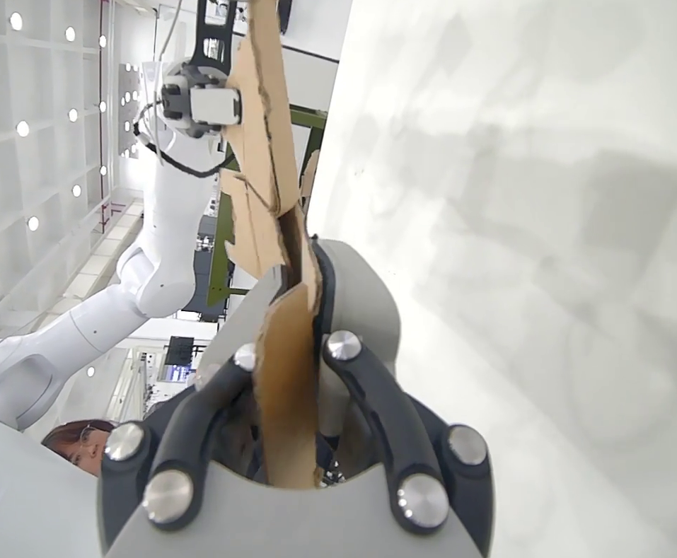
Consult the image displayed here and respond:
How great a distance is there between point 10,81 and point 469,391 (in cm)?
640.8

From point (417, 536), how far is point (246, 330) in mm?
63

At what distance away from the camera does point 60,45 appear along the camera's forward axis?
4.482m

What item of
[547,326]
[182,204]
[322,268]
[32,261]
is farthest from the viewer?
[32,261]

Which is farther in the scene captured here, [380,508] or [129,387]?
[129,387]

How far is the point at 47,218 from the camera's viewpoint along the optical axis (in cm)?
502.8

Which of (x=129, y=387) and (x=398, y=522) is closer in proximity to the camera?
(x=398, y=522)

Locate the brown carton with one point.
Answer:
[262, 116]

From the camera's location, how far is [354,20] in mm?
496

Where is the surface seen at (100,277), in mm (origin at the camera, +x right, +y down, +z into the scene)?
(-4328, -39, 5646)

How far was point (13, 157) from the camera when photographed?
4.059 m

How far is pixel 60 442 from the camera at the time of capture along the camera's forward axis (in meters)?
0.847

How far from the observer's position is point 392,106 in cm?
38.1

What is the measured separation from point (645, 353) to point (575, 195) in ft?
0.282

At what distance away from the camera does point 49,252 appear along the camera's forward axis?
16.804 ft

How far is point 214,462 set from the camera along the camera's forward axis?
6.6 centimetres

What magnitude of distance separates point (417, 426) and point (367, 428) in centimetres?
1.1

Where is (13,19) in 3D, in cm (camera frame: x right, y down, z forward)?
(-434.4, -347.9, 356.4)
